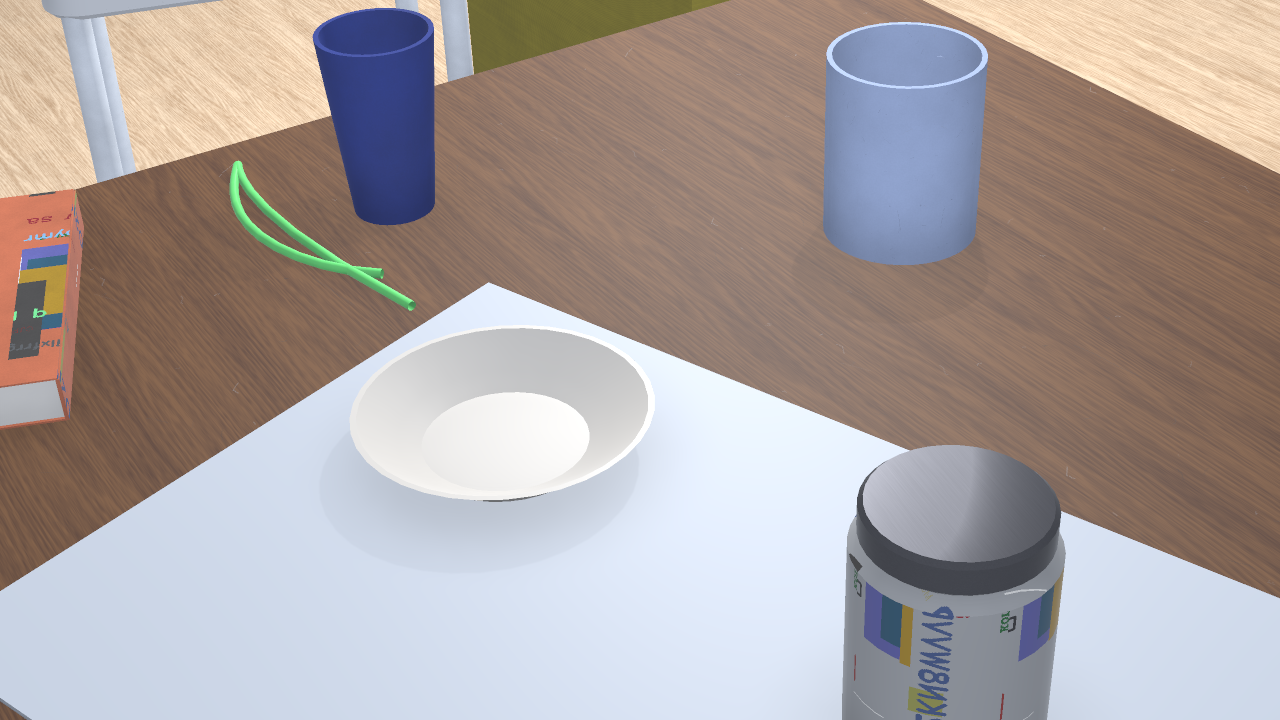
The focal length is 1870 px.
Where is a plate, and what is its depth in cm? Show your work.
Position in the image: (502, 412)
Endpoints: (351, 413), (652, 413)
Span in the image = 652 - 351 = 301 px
Physical span ~ 14.3 cm
Distance from the camera = focal length * physical span / span in the image = 1870 * 14.3 / 301 = 88.8 cm
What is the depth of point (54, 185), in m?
2.495
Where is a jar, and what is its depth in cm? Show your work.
Position in the image: (952, 589)
Endpoints: (846, 580), (1061, 587)
Span in the image = sqrt((1061 - 846)**2 + (587 - 580)**2) = 215 px
Physical span ~ 7.6 cm
Distance from the camera = focal length * physical span / span in the image = 1870 * 7.6 / 215 = 66.1 cm
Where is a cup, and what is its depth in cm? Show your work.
Position in the image: (382, 109)
Endpoints: (332, 117), (434, 115)
Span in the image = sqrt((434 - 332)**2 + (117 - 115)**2) = 102 px
Physical span ~ 5.7 cm
Distance from the camera = focal length * physical span / span in the image = 1870 * 5.7 / 102 = 104.5 cm
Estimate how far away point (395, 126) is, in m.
1.050
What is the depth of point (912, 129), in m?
0.985
